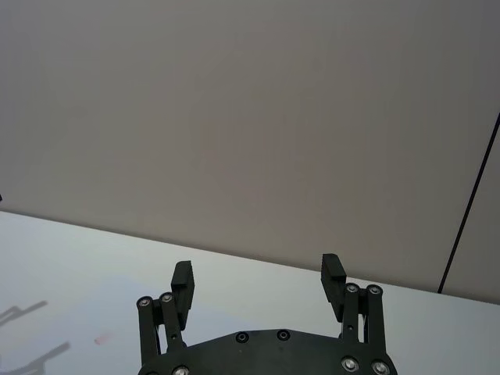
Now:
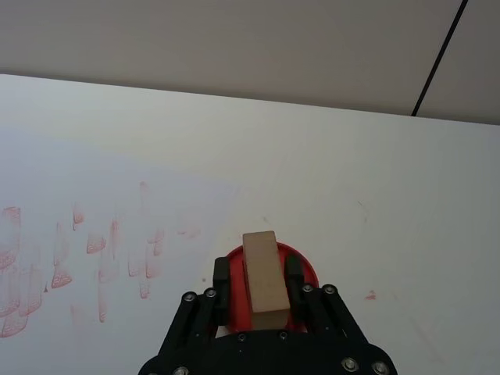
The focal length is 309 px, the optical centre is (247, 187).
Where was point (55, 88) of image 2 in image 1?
[164, 256]
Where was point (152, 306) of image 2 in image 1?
out of view
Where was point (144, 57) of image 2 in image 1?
[231, 239]
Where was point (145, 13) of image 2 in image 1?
[239, 214]
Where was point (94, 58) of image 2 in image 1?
[194, 235]
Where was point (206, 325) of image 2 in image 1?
on the gripper
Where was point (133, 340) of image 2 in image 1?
out of view
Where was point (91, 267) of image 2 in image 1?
out of view
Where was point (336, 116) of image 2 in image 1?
hidden
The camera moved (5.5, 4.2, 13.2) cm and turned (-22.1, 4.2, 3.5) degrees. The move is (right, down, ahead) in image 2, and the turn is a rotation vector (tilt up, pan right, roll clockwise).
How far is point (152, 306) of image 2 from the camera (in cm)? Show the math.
Same point in image 1: out of view, so can't triangulate
Depth ≈ 19.7 cm
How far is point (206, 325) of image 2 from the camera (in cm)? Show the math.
Same point in image 1: it moves with the camera, so can't triangulate
Depth ≈ 12.6 cm
